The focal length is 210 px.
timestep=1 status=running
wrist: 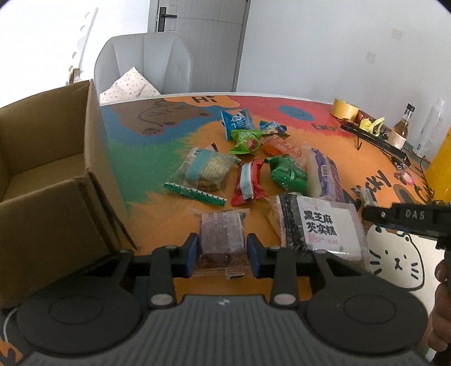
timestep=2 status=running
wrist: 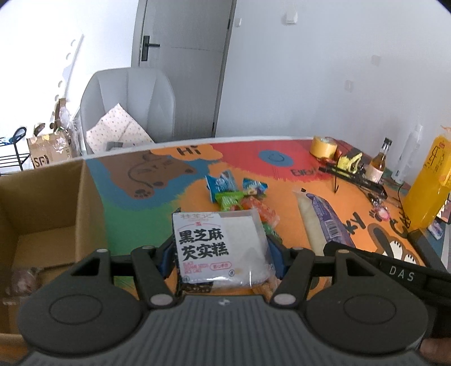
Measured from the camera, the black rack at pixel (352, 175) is 0.498m away.
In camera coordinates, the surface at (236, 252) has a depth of 0.115m.
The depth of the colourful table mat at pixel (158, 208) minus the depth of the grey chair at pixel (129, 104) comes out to -0.584m.
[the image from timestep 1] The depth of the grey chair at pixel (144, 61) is 0.824m.
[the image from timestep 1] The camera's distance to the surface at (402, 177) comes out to 0.323m.
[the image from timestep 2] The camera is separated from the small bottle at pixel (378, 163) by 0.473m.
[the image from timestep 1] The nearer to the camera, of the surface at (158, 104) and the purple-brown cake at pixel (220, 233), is the purple-brown cake at pixel (220, 233).
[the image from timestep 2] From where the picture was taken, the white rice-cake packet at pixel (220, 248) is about 0.114m away.
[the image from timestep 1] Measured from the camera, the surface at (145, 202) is 0.196m away.
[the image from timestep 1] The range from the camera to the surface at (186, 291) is 0.136m.
